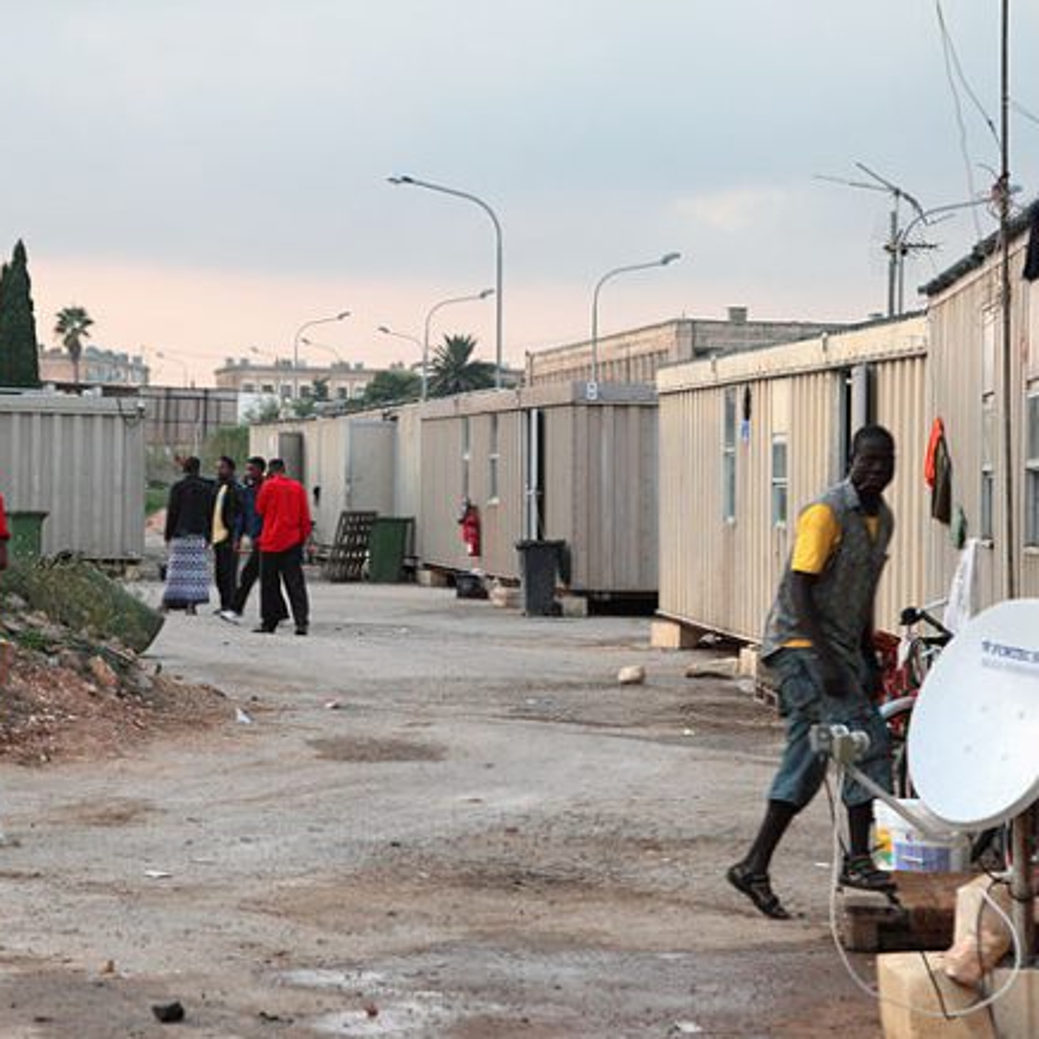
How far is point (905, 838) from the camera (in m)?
8.930
